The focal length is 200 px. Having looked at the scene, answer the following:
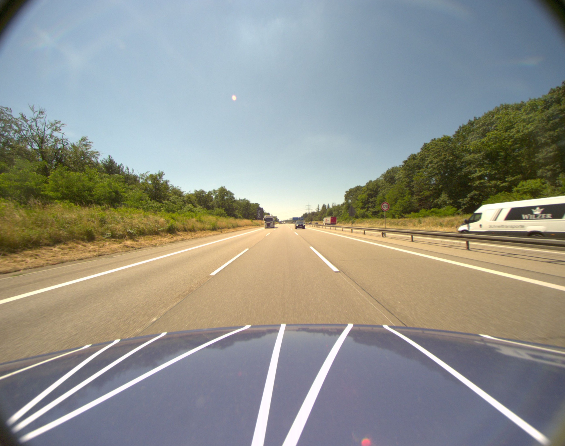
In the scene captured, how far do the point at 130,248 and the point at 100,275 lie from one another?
6.95m

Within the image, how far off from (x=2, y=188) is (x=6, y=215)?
11188 mm

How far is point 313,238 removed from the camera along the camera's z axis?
18830 mm

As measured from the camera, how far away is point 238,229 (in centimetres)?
4451

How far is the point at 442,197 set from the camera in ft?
168

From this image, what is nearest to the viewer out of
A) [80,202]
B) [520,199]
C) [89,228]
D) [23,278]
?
[23,278]

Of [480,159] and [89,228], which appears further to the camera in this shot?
[480,159]

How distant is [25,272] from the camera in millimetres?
7491

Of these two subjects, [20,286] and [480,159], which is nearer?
[20,286]

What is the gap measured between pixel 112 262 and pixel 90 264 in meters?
0.78

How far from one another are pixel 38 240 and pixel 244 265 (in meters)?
10.6

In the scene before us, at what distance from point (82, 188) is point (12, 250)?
17070mm

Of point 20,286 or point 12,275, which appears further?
point 12,275

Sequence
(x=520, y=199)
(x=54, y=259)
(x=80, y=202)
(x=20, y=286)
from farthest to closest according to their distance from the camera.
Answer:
1. (x=520, y=199)
2. (x=80, y=202)
3. (x=54, y=259)
4. (x=20, y=286)

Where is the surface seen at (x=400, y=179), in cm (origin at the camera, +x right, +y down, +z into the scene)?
(4137, -1619, 7012)

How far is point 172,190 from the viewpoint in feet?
196

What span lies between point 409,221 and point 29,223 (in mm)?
56725

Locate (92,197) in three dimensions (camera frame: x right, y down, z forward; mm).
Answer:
(-22445, -3240, 23368)

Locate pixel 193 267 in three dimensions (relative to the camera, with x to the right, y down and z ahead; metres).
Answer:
(-3.58, 1.67, 7.87)

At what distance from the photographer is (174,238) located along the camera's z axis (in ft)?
63.5

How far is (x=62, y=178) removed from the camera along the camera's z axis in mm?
19889

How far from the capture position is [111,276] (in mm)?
6791

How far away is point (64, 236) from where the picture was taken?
10.9 meters
